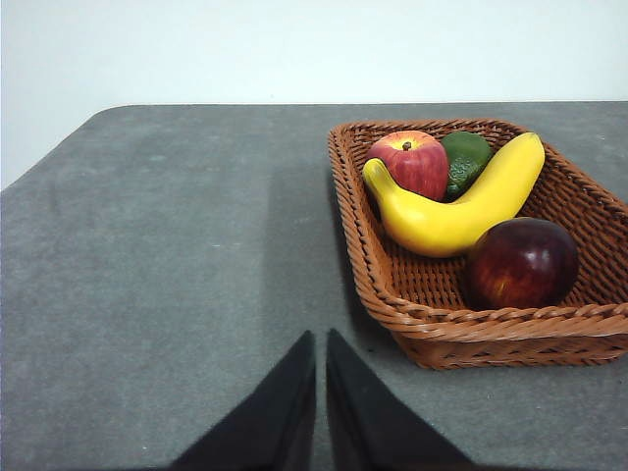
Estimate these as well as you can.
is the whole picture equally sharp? no, the basket and fruit look fairly clear but the dark shape at the bottom edge is blurry.
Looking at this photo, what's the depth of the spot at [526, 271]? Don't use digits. Twenty-five centimetres
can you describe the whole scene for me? a brown woven basket sits on the right side of a dark grey surface, with a few pieces of fruit in it, including a banana. the left side of the surface is empty, and the background behind it is plain and pale. a dark, blurry shape pokes in at the bottom edge.
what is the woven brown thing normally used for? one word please storage
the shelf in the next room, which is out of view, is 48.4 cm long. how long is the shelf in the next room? the shelf in the next room is 48.4 cm long.
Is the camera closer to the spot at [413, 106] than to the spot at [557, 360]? No
